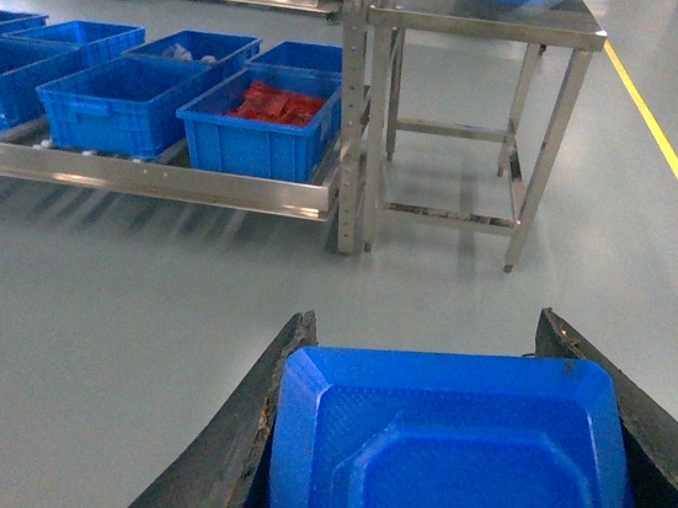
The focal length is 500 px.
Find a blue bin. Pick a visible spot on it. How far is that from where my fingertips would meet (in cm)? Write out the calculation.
Where the fingertips would meet: at (423, 337), depth ~ 10.0 cm
Blue bin: at (450, 440), depth ~ 6.2 cm
Ahead = object depth - fingertip depth = 6.2 - 10.0 = -3.8 cm
Right of the fingertips ~ 0.0 cm
Down from the fingertips ~ 0.4 cm
Straight-line distance = sqrt(ahead**2 + right**2 + down**2) = sqrt((-3.8)**2 + 0.0**2 + 0.4**2) = 3.8 cm
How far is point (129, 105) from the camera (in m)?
1.28
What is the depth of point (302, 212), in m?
1.33
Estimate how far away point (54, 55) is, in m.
1.58
